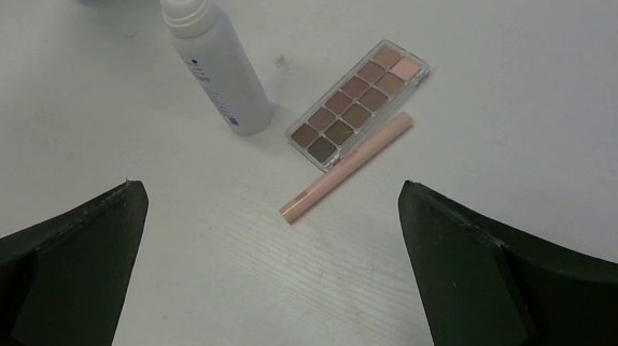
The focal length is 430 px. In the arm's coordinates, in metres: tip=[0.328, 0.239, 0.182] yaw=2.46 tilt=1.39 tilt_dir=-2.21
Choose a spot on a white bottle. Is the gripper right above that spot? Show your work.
White bottle: at (214, 58)
Where the gripper would land: (335, 286)
Error right in the image ~ -0.060 m
Error up in the image ~ 0.134 m
Image right, in the arm's axes = (cos(yaw), sin(yaw)) = (cos(2.46), sin(2.46)) = (-0.777, 0.630)
Image up, in the arm's axes = (-sin(yaw), cos(yaw)) = (-0.630, -0.777)
Move = error right * image right + error up * image up = -0.060 * (-0.777, 0.630) + 0.134 * (-0.630, -0.777) = (-0.038, -0.142) m
Goal = tip + move = (0.328, 0.239) + (-0.038, -0.142) = (0.290, 0.097) m
Length of the move = sqrt((-0.038)**2 + (-0.142)**2) = 0.147 m
Lined up (within 0.02 m)? 0.147 >= 0.02, so no
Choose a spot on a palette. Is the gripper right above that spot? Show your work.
Palette: at (357, 103)
Where the gripper would land: (335, 286)
Error right in the image ~ 0.030 m
Error up in the image ~ 0.148 m
Image right, in the arm's axes = (cos(yaw), sin(yaw)) = (cos(2.46), sin(2.46)) = (-0.777, 0.630)
Image up, in the arm's axes = (-sin(yaw), cos(yaw)) = (-0.630, -0.777)
Move = error right * image right + error up * image up = 0.030 * (-0.777, 0.630) + 0.148 * (-0.630, -0.777) = (-0.117, -0.096) m
Goal = tip + move = (0.328, 0.239) + (-0.117, -0.096) = (0.211, 0.143) m
Length of the move = sqrt((-0.117)**2 + (-0.096)**2) = 0.151 m
Lined up (within 0.02 m)? 0.151 >= 0.02, so no
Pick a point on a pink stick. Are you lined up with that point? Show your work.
Pink stick: at (348, 168)
Where the gripper would land: (335, 286)
Error right in the image ~ 0.017 m
Error up in the image ~ 0.087 m
Image right, in the arm's axes = (cos(yaw), sin(yaw)) = (cos(2.46), sin(2.46)) = (-0.777, 0.630)
Image up, in the arm's axes = (-sin(yaw), cos(yaw)) = (-0.630, -0.777)
Move = error right * image right + error up * image up = 0.017 * (-0.777, 0.630) + 0.087 * (-0.630, -0.777) = (-0.068, -0.057) m
Goal = tip + move = (0.328, 0.239) + (-0.068, -0.057) = (0.260, 0.182) m
Length of the move = sqrt((-0.068)**2 + (-0.057)**2) = 0.089 m
Lined up (within 0.02 m)? 0.089 >= 0.02, so no
